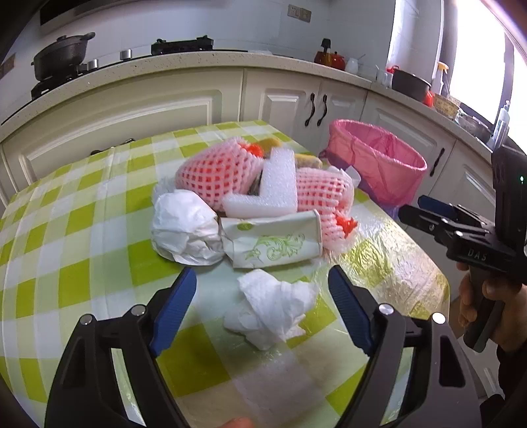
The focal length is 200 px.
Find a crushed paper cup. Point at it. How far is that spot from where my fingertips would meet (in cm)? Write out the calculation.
Where the fingertips would meet: pixel (262, 269), depth ≈ 13.1 cm
Crushed paper cup: pixel (273, 239), depth ≈ 19.1 cm
Forward = object depth − fingertip depth = 19.1 − 13.1 = 6.0 cm
Right of the fingertips ≈ 1.0 cm
Down from the fingertips ≈ -1.3 cm
Straight-line distance = √(forward² + right² + down²) = √(6.0² + 1.0² + (-1.3)²) = 6.2 cm
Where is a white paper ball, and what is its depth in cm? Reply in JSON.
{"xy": [184, 227], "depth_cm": 14.9}
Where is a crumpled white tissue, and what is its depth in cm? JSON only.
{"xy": [270, 306], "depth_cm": 13.0}
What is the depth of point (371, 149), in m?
0.296
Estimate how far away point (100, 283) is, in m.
0.159
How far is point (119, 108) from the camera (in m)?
0.341
